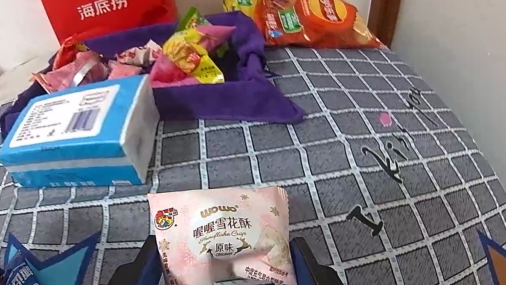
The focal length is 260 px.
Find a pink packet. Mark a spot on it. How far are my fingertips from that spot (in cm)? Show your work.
Where the fingertips would meet: pixel (228, 247), depth ~ 12.9 cm
Pink packet: pixel (212, 235), depth ~ 10.1 cm
Ahead = object depth - fingertip depth = 10.1 - 12.9 = -2.8 cm
Right of the fingertips ~ -0.6 cm
Down from the fingertips ~ -1.3 cm
Straight-line distance = sqrt(ahead**2 + right**2 + down**2) = sqrt((-2.8)**2 + (-0.6)**2 + (-1.3)**2) = 3.1 cm
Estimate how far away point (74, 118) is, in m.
0.20
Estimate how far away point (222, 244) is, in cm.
9.8
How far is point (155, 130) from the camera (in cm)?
25.1
